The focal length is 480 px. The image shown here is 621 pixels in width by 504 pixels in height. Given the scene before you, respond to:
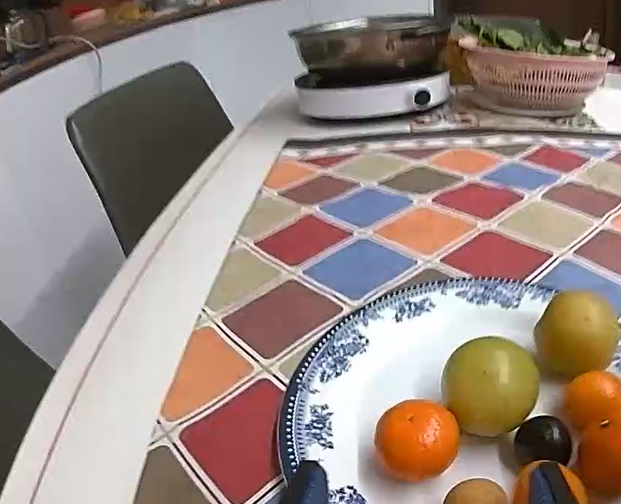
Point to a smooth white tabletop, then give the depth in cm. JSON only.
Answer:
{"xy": [137, 320], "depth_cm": 37.8}

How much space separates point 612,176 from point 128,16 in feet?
5.912

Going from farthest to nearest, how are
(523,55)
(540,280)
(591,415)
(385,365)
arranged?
1. (523,55)
2. (540,280)
3. (385,365)
4. (591,415)

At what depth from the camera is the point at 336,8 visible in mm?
1694

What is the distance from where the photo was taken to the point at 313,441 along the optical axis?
229mm

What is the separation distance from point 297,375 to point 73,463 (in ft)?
0.532

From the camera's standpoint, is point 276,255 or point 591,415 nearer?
point 591,415

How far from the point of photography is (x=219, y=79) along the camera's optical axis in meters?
1.843

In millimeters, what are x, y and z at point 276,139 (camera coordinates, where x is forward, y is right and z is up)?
(711, -55, 170)

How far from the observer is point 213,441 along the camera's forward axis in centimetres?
25.7

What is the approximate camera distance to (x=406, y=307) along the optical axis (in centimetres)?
30.5

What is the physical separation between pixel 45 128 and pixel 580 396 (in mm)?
1119

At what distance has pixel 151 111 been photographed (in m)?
0.811

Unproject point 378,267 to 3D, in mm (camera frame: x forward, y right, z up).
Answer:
(371, 53, -12)

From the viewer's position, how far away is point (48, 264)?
0.952m

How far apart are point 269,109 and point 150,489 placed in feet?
2.516

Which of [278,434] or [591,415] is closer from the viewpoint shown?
[591,415]

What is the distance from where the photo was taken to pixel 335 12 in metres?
1.704
